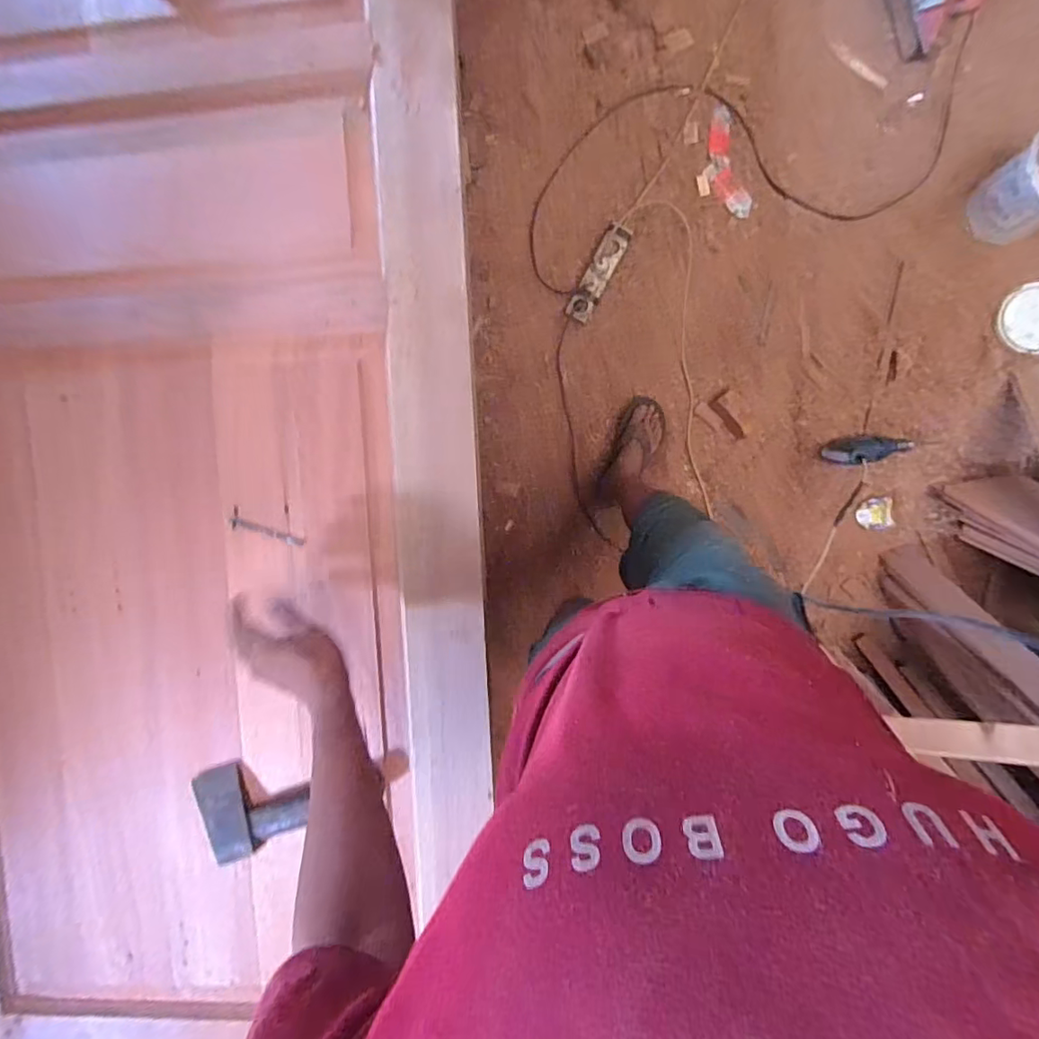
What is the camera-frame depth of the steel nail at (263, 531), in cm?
69.9
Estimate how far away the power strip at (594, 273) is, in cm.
141.2
